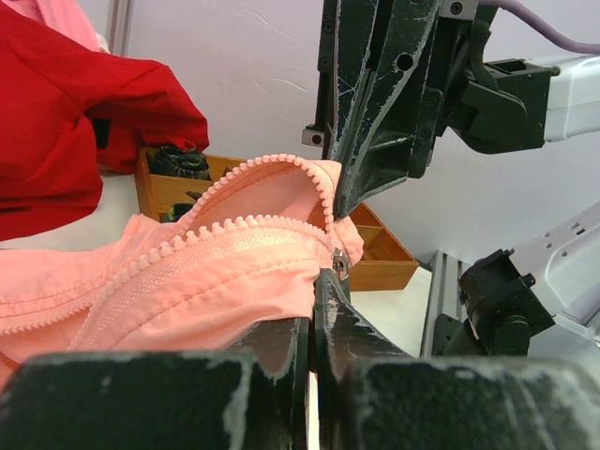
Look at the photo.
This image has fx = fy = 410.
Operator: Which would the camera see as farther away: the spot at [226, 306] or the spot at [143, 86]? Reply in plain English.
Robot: My answer is the spot at [143, 86].
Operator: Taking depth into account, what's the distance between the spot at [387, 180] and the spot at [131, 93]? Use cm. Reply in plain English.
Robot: Approximately 35.2 centimeters.
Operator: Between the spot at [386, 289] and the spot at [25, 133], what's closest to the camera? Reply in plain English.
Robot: I'd say the spot at [25, 133].
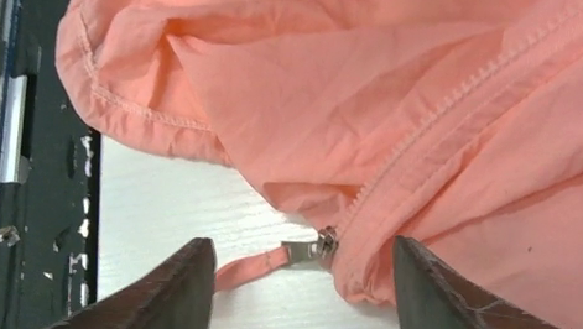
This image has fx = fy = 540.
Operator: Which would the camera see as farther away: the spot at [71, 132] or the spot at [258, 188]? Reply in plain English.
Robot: My answer is the spot at [71, 132].
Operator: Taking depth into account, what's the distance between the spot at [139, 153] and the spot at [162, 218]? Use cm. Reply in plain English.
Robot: Approximately 4.0 centimeters.
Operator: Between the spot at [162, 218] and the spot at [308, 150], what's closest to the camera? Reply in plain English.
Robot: I'd say the spot at [308, 150].
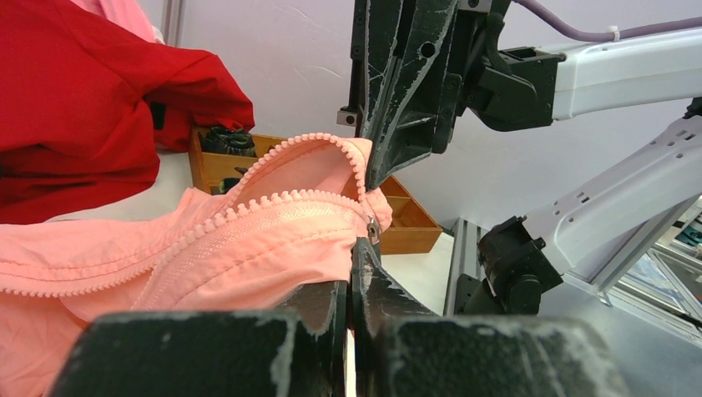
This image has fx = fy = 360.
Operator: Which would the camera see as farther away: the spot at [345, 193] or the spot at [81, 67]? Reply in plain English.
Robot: My answer is the spot at [81, 67].
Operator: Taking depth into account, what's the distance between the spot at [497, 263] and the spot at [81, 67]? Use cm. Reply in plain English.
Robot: Approximately 47.9 centimeters.
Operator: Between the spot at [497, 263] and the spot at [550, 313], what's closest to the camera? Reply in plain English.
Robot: I'd say the spot at [497, 263].
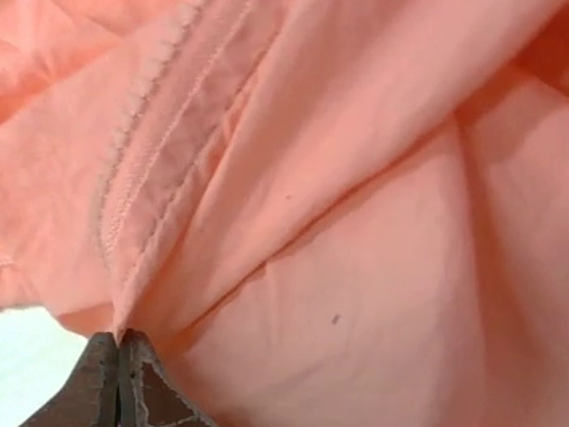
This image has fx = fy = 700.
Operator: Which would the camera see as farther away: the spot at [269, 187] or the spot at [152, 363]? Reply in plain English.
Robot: My answer is the spot at [269, 187].
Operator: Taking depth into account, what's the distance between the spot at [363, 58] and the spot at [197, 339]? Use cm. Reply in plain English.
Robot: Approximately 6.8 centimeters.
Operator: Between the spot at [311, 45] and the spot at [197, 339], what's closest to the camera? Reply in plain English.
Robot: I'd say the spot at [311, 45].
